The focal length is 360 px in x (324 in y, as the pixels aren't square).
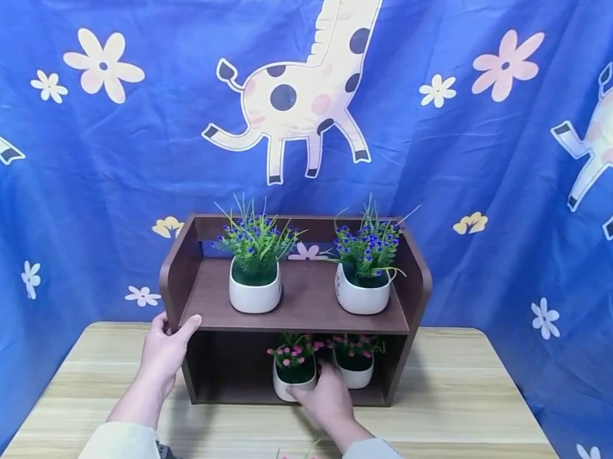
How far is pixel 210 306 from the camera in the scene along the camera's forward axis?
61.0cm

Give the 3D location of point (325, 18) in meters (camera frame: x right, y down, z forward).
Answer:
(0.025, -0.318, 0.496)

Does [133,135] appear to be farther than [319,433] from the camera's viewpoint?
No

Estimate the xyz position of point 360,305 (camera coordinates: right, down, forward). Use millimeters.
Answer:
(90, 142, 615)

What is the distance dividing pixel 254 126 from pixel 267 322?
1.160ft

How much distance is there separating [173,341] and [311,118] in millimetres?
438

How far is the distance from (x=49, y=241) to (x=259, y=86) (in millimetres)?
534

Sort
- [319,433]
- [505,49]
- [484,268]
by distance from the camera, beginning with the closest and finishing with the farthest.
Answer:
[505,49] → [319,433] → [484,268]

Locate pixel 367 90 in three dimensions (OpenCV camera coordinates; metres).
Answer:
(0.097, -0.248, 0.590)

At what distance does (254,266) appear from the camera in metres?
0.58

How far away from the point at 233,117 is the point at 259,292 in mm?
314

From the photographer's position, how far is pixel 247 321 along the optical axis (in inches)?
23.25

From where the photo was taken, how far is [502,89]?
23.20 inches

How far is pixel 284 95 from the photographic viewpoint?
552 mm

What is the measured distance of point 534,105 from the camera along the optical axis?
2.049ft

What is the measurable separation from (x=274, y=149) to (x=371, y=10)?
9.90 inches

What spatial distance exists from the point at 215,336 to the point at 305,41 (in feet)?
2.20

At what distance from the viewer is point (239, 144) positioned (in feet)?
1.96

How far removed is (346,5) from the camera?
48.6 cm

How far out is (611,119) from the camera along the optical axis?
1.822ft

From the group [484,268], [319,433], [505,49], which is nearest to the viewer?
[505,49]

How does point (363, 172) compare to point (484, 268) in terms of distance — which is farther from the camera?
point (484, 268)

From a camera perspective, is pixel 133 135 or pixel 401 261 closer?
pixel 133 135
